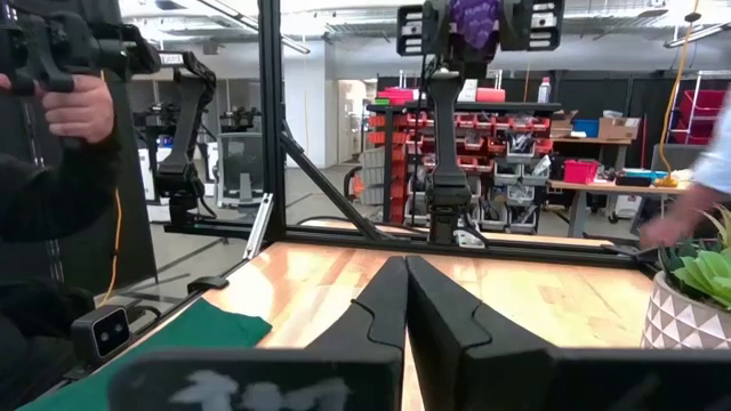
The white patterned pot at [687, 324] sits 31.8 centimeters from the gripper's fingertips.
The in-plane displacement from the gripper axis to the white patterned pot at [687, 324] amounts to 24.6 centimeters right and 13.7 centimeters down.
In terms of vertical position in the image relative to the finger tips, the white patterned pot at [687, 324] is further down.
